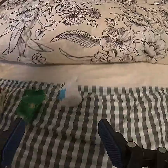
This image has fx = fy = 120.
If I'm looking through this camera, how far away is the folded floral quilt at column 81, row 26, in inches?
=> Maybe 11.8 in.
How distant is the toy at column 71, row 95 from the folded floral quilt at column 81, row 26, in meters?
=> roughly 0.192 m
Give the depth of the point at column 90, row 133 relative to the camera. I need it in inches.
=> Close to 8.4 in.
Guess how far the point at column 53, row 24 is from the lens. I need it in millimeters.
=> 297 mm.
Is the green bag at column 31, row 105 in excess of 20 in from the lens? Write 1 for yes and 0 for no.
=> 0
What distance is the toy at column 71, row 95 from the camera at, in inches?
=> Estimated at 9.4 in.
